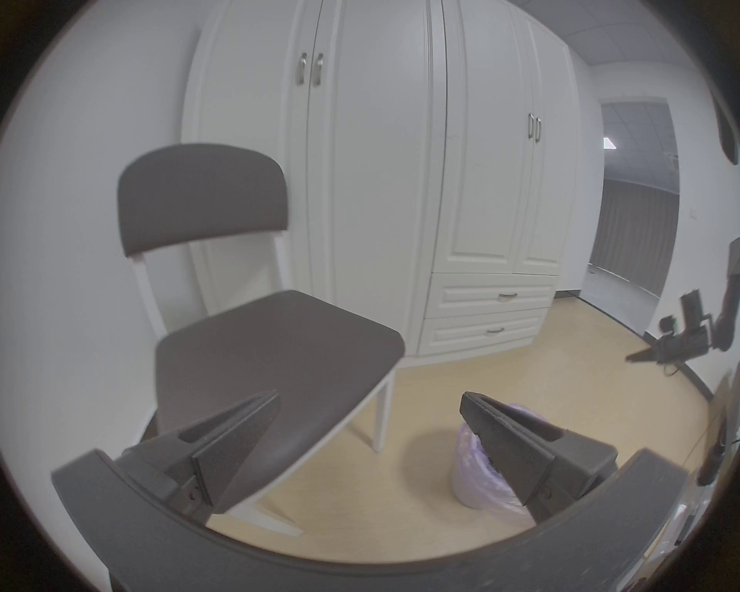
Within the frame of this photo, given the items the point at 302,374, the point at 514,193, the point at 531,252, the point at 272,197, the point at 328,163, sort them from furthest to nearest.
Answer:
1. the point at 531,252
2. the point at 514,193
3. the point at 328,163
4. the point at 272,197
5. the point at 302,374

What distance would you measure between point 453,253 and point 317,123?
577 millimetres

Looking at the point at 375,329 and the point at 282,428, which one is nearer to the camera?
the point at 282,428

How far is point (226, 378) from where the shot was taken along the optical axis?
9.07 inches

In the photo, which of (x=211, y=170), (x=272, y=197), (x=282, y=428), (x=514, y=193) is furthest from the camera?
(x=514, y=193)

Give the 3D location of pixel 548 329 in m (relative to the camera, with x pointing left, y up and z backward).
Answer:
(-1.295, -0.238, -1.127)

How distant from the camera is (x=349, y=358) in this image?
0.965ft

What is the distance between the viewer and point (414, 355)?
0.836m

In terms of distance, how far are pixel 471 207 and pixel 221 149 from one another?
28.25 inches

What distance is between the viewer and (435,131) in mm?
468

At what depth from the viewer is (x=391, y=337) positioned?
34.9cm

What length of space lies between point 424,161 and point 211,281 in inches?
30.03

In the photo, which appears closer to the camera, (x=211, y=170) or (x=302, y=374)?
(x=302, y=374)

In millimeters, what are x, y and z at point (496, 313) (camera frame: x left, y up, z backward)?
(-572, -75, -801)

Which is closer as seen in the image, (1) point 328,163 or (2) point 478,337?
(1) point 328,163

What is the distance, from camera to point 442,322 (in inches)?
30.25

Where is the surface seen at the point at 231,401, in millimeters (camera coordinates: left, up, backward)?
(170, -129, -200)

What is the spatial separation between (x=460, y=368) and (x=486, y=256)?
0.520 metres

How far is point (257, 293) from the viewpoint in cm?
59.2

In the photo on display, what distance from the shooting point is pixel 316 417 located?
201mm

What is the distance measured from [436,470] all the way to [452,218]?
0.784 meters

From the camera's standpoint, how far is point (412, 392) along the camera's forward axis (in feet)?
2.438

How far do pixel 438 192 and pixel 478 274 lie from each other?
0.345 metres
